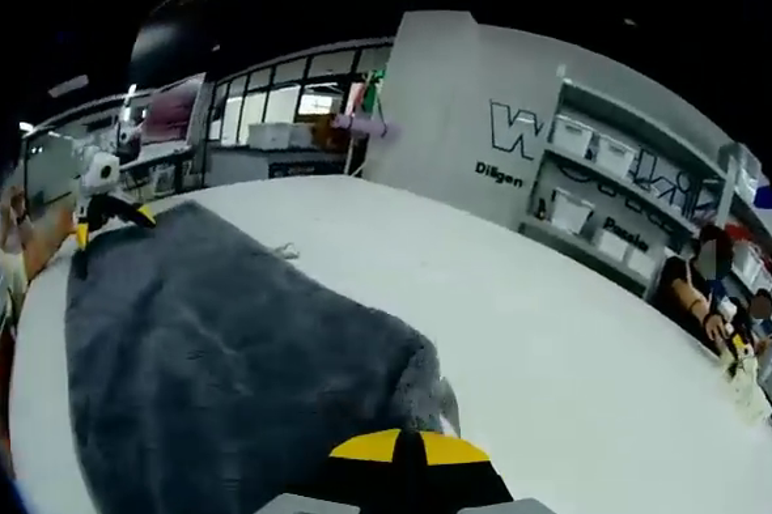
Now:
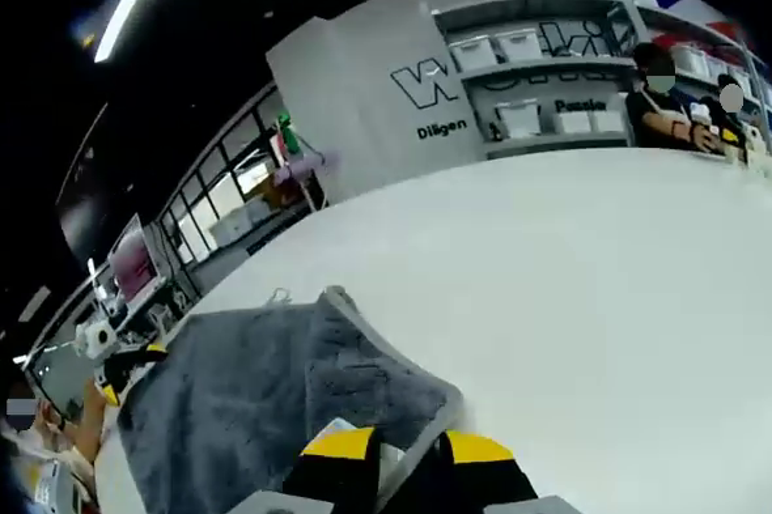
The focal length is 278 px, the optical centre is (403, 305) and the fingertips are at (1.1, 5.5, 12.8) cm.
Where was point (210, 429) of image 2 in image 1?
[170, 341]
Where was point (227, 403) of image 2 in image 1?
[198, 326]
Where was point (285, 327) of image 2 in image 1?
[282, 287]
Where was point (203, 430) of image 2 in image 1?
[162, 337]
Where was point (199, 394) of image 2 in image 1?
[171, 294]
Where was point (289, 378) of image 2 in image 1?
[271, 344]
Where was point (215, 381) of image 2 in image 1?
[192, 292]
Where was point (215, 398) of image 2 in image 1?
[187, 311]
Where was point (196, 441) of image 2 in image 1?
[151, 343]
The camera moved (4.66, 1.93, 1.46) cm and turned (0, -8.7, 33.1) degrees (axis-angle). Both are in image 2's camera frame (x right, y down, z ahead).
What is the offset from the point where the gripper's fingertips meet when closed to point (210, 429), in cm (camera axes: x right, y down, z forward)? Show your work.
In image 1: (170, 341)
Lens distortion: too large to triangulate
Estimated depth ~ 18.2 cm
Right of the camera ~ -17.0 cm
Down from the camera ~ 10.9 cm
Offset = (right, down, depth) - fingertips = (-17.0, 10.9, 18.2) - (1.1, 5.5, 12.8) = (-18.1, 5.4, 5.4) cm
Between the fingers? no
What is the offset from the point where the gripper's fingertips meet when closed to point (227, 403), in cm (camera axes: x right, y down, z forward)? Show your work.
In image 1: (198, 326)
Lens distortion: noticeable, but triangulation still works here
Without the rotation = (198, 326) rotated by (0, 8.7, -33.1) degrees = (295, 412)
Parallax in x = 295 - 227 = 68 px
Pixels from centre = 295 - 403 = -108 px
Depth = (focal length * move right - pixels from centre * move ahead) / parallax = (278 * 4.66 - (-108) * 1.46) / 68 = (1295.48 - (-157.68)) / 68 = 1453.16 / 68 = 21.4 cm
Right of the camera ~ -16.8 cm
Down from the camera ~ 9.4 cm
Offset = (right, down, depth) - fingertips = (-16.8, 9.4, 21.4) - (1.1, 5.5, 12.8) = (-17.9, 3.9, 8.6) cm
Between the fingers? no
